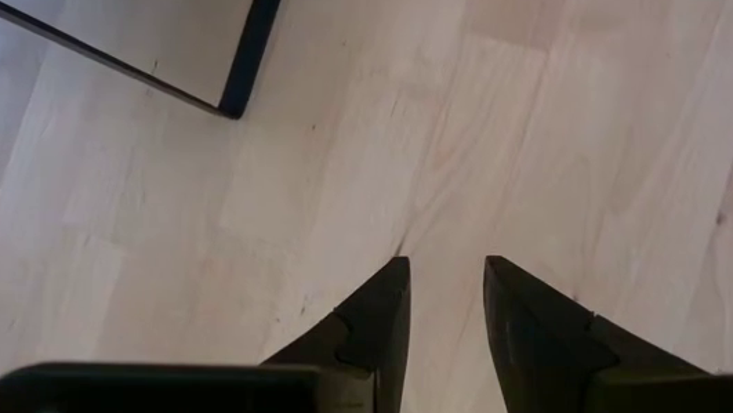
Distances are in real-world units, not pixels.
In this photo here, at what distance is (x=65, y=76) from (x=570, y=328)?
1.016 ft

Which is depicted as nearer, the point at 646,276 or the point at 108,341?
the point at 646,276

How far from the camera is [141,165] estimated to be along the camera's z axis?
0.851 ft

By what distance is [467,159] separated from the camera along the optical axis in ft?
0.73

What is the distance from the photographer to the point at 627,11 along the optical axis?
21.2 cm

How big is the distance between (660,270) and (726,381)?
20.3cm

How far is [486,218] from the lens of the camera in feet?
0.72

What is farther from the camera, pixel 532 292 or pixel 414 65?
pixel 414 65

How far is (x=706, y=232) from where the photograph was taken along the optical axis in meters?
0.20

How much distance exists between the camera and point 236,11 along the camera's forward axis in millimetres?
254

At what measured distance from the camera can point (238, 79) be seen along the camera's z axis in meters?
0.25

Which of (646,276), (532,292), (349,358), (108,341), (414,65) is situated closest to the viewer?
(349,358)

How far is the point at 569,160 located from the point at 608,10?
79 mm

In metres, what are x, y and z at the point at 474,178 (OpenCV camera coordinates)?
(0.054, -0.014, 0.222)

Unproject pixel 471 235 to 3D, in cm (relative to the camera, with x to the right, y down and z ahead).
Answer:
(5.2, 1.4, 22.0)

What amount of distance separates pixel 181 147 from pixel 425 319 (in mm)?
164

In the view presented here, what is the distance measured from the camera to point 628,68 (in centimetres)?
21.0

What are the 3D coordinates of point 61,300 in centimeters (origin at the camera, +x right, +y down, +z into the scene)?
(-17.4, 5.4, 26.4)

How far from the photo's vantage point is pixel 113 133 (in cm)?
26.4

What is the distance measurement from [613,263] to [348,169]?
0.14 meters

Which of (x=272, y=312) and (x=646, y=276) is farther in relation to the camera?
(x=272, y=312)

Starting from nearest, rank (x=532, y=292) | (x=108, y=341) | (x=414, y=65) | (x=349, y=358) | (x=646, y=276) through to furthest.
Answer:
(x=349, y=358) < (x=532, y=292) < (x=646, y=276) < (x=414, y=65) < (x=108, y=341)

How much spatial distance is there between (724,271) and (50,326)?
0.35 metres
